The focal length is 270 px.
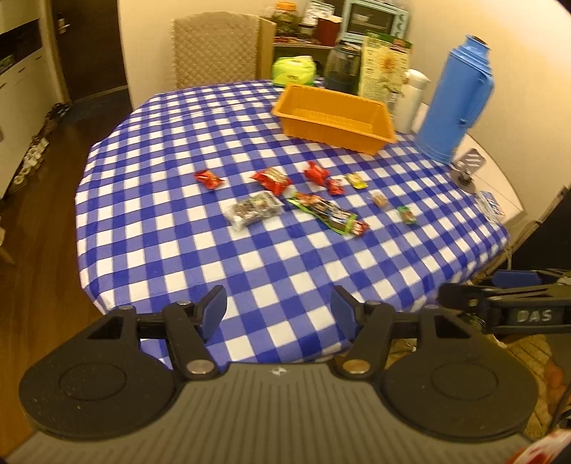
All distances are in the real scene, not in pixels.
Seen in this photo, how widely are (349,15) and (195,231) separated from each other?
1.406 meters

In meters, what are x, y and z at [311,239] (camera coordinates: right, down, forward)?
(0.049, 0.021, 0.404)

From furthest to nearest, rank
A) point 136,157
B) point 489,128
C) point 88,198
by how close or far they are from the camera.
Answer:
point 489,128
point 136,157
point 88,198

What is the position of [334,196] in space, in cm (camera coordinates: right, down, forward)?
(10.0, -5.2, 47.0)

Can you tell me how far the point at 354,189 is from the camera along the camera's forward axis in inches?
19.26

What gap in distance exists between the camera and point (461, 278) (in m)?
0.408

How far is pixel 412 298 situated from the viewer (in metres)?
0.357

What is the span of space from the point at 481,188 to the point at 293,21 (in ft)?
4.103

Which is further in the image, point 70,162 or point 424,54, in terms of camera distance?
point 70,162

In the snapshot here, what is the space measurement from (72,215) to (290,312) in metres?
1.668

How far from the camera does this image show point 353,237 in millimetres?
415

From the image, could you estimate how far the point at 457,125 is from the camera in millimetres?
515

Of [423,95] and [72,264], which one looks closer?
[423,95]

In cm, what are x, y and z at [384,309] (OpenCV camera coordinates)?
(4.0, 3.1, 9.1)

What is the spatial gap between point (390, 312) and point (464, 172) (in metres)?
0.615

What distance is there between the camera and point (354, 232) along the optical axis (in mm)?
409

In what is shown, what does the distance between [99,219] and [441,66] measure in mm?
1622

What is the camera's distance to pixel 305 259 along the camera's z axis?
0.381 meters

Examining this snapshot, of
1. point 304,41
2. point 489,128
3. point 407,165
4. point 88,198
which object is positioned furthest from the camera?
point 304,41

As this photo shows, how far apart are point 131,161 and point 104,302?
30.9 cm

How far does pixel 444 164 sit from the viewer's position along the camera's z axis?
0.602 metres

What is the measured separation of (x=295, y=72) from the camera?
2.379 feet

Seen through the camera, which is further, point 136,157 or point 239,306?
point 136,157
